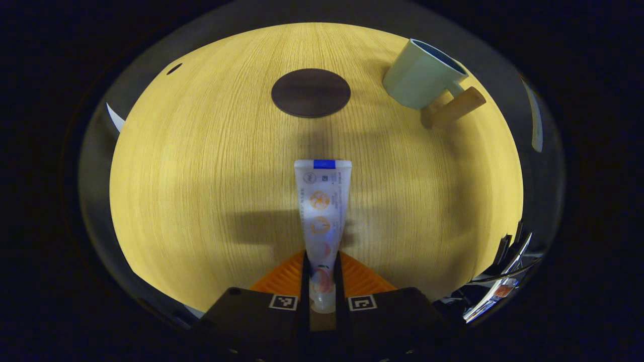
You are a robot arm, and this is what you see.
Give me the depth of the spot at (x=397, y=124). [centimeters] Leave out the unit.
17.0
How far is the spot at (x=212, y=159) from the spot at (x=396, y=268) in centimeters? Leave out the unit.
26.0
depth from camera for the spot at (x=233, y=266)
[centimeters] Leave out the unit.
14.2
distance from the spot at (x=233, y=266) to the spot at (x=397, y=124) in centimeters? Leave out the unit.
27.3
Of the spot at (x=405, y=113) and the spot at (x=271, y=259), which lies nearer to the camera?
spot at (x=271, y=259)
